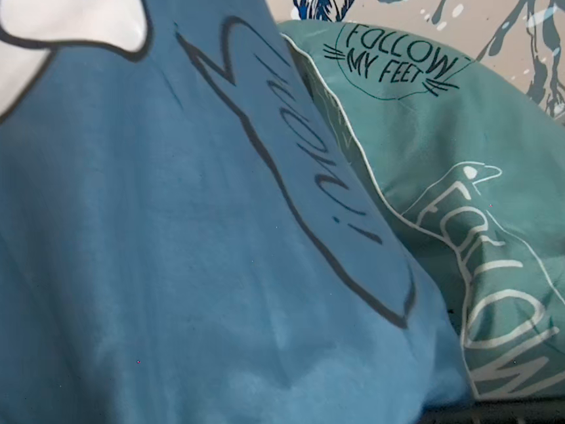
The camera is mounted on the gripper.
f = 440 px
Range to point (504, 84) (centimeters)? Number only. 52.4
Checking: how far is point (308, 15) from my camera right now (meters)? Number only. 0.579
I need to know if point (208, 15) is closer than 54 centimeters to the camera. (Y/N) Y
